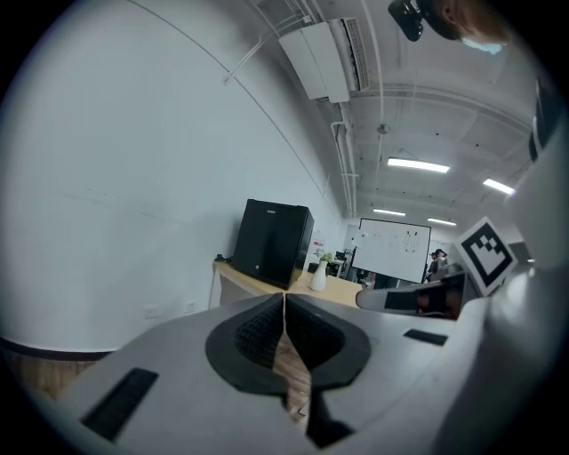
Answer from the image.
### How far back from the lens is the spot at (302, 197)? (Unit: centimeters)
205.7 cm

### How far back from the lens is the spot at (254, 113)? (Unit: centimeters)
98.3 cm

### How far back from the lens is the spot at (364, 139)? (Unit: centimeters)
262.0 cm

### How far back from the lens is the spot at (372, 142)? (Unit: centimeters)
258.6 cm

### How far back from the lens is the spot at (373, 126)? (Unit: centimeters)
214.1 cm

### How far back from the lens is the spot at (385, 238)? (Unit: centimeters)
198.1 cm

